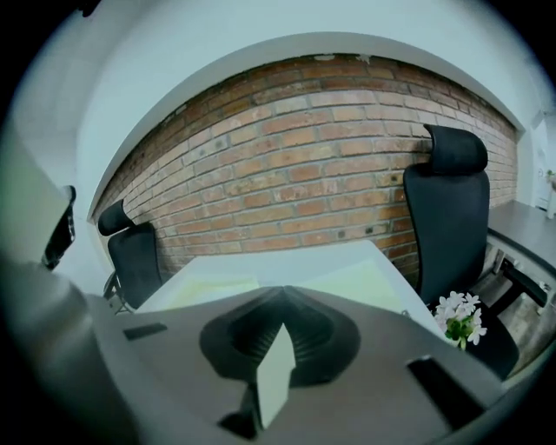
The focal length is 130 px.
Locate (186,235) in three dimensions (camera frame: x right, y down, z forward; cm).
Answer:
(-49.1, 7.5, 58.3)

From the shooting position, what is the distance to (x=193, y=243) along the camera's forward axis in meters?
0.590

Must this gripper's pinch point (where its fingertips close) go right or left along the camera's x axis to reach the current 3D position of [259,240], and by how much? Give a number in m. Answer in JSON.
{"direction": "left", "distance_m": 0.084}

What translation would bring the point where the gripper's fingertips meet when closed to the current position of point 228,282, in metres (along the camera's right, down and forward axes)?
(-0.166, 0.150, 0.282)

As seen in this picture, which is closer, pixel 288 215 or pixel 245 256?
pixel 288 215

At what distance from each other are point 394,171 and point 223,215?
0.680 meters

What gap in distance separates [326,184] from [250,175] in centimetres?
26.9

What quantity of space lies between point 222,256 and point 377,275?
0.601 m

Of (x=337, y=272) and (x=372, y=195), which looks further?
(x=372, y=195)

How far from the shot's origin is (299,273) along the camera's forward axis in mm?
379

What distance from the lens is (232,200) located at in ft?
1.603

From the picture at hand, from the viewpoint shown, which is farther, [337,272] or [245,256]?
[245,256]

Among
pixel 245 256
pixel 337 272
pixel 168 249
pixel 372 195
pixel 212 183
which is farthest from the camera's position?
pixel 168 249

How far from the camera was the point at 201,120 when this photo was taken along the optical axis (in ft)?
1.311

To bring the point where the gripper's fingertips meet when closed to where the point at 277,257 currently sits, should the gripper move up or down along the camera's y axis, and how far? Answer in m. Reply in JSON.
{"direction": "down", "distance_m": 0.085}

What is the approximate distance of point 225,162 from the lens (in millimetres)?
446

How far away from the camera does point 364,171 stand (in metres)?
0.385

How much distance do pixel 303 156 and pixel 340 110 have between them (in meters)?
0.207

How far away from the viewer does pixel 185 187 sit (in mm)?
501

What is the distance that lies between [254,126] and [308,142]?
0.641 feet

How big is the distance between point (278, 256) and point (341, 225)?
0.265m

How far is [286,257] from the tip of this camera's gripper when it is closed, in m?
0.374

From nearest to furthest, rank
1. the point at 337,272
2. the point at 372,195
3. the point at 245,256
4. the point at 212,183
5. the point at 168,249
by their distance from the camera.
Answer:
the point at 337,272 < the point at 372,195 < the point at 212,183 < the point at 245,256 < the point at 168,249

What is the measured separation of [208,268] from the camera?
491mm

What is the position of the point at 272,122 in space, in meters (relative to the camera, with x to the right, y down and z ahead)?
(-0.031, -0.334, 0.380)

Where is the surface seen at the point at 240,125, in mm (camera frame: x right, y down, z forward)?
(-148, -345, 395)

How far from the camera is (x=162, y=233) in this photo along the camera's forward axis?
61.3 centimetres
